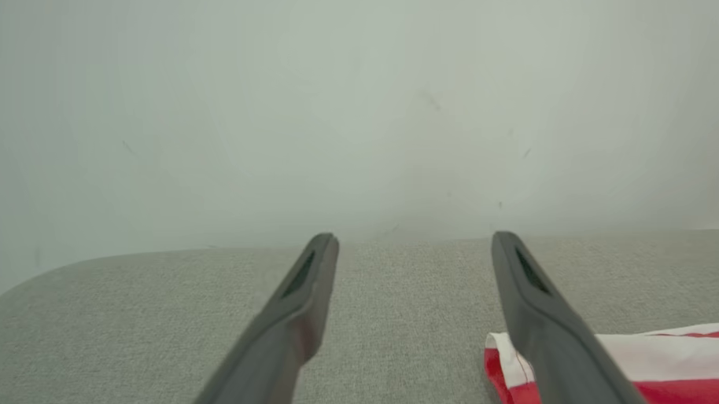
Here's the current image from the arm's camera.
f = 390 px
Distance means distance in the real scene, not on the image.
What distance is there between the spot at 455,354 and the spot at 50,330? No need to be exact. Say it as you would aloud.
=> Twenty-nine centimetres.
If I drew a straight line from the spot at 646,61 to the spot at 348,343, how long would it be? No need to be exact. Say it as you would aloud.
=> Fifty-eight centimetres.
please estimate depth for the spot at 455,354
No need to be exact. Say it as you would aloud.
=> Twenty-four centimetres.
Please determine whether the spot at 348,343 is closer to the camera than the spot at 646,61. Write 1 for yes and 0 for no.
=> 1
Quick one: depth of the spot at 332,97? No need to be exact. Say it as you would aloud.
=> Fifty-four centimetres.
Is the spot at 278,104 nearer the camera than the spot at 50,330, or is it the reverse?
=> The spot at 50,330.
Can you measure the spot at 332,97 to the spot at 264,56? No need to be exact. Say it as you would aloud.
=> Ten centimetres.
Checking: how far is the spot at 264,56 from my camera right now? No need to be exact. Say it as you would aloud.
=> Fifty-one centimetres.
